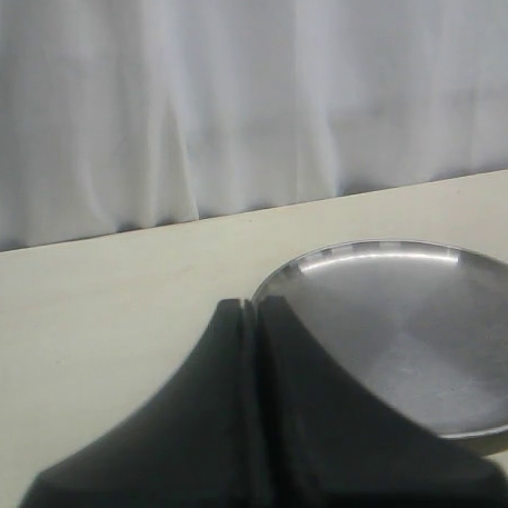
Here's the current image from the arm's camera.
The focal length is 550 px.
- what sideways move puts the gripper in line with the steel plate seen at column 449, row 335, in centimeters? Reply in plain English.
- Lining my fingers up with the steel plate seen at column 449, row 335 takes a sideways move of 15.4 cm right.
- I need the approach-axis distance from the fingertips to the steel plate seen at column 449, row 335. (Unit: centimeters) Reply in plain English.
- Counting only the direction the gripper points, the steel plate seen at column 449, row 335 is ahead of the jaw tips by 27.3 cm.
